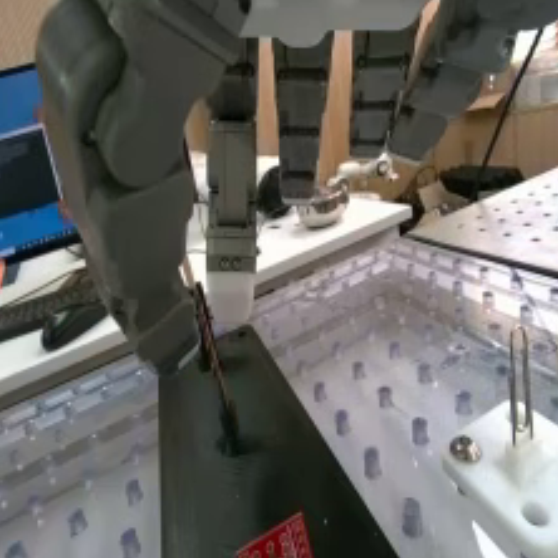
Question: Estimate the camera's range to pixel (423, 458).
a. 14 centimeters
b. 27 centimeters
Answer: a

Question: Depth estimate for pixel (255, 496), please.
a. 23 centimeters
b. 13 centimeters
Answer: b

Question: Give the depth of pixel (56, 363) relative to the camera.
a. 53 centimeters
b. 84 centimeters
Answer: a

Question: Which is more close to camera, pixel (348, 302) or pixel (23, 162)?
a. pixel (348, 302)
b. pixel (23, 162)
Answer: a

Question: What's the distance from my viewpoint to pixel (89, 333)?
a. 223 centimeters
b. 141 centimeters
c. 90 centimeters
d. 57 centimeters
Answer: d

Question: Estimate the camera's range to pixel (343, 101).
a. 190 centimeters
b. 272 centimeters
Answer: b

